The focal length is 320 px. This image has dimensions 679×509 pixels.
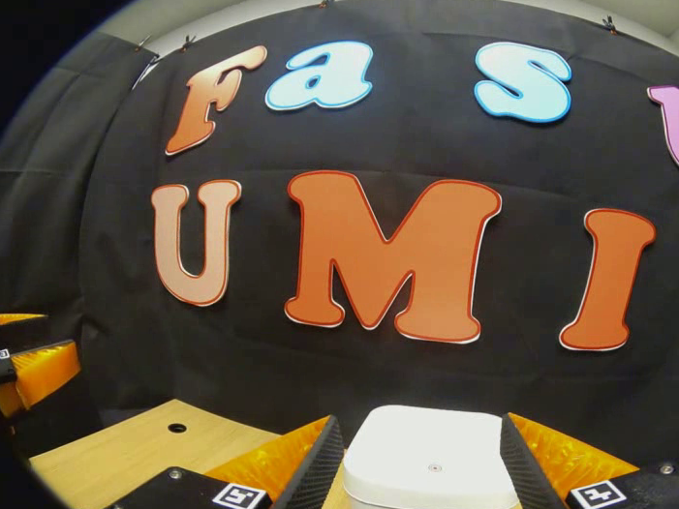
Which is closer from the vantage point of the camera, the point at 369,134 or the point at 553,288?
the point at 553,288

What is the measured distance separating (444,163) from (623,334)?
0.482 meters

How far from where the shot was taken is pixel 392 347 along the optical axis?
51.5 centimetres

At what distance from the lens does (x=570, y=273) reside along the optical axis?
40.0 centimetres

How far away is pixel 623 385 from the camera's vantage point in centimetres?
35.6

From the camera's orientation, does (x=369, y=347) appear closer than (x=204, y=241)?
Yes

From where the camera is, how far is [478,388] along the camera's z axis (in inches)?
18.28

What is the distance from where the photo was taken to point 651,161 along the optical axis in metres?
0.332

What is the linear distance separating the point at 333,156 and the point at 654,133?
0.650 m

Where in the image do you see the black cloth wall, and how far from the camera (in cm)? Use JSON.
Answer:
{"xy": [425, 376], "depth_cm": 49.8}

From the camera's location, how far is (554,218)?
40.9 cm

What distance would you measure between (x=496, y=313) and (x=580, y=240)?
20.5 centimetres

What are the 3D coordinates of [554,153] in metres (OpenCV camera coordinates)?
(0.347, -0.212, 0.408)

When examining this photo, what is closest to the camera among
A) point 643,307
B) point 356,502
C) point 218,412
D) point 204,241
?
point 356,502

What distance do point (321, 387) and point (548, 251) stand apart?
518mm

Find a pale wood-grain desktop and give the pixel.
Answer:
[136,458]

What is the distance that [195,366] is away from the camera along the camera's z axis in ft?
2.273

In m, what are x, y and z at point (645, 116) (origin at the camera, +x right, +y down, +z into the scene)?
(0.575, -0.364, 0.329)

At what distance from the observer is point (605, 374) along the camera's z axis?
37.5cm
